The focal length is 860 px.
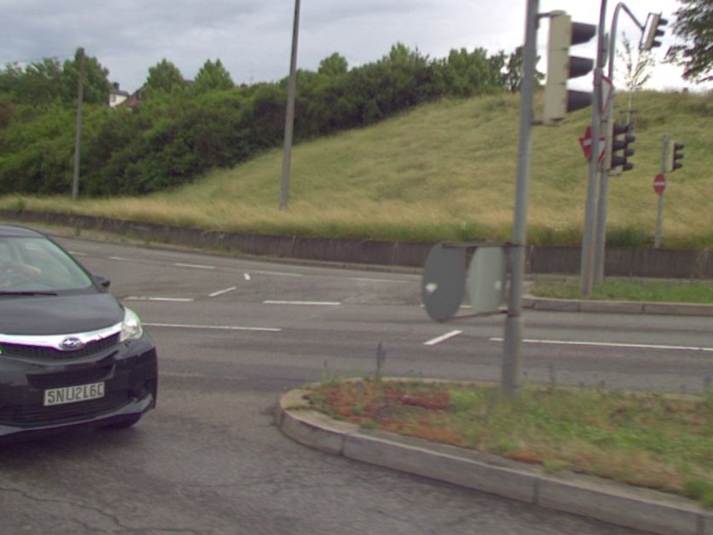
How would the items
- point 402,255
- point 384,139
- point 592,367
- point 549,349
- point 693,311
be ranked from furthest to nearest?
point 384,139, point 402,255, point 693,311, point 549,349, point 592,367

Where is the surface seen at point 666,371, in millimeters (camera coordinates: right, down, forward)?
(3326, 1076, 9376)

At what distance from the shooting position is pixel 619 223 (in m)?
25.6

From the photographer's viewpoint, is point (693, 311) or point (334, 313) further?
point (334, 313)

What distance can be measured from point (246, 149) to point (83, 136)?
17.8 meters

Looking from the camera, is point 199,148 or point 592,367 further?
point 199,148

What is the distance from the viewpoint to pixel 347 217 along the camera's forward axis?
113 ft

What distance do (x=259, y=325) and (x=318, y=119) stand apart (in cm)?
4080

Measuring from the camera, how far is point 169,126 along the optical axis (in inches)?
2199

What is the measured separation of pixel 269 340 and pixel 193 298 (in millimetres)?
6257

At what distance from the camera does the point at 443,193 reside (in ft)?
117

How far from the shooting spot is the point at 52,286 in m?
7.23

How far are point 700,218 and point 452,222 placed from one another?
8584 mm

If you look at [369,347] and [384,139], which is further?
[384,139]

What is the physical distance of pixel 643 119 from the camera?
125 ft

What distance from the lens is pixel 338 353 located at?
34.8 ft

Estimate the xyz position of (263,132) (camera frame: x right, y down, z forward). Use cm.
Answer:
(-605, -847, 5510)

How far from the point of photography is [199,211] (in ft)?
144

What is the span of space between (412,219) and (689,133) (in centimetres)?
1172

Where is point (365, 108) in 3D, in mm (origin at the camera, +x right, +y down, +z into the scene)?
(490, -9376, 51808)

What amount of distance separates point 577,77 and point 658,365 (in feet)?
13.7

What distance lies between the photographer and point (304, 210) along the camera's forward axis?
1498 inches

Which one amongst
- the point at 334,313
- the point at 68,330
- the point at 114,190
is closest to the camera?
the point at 68,330
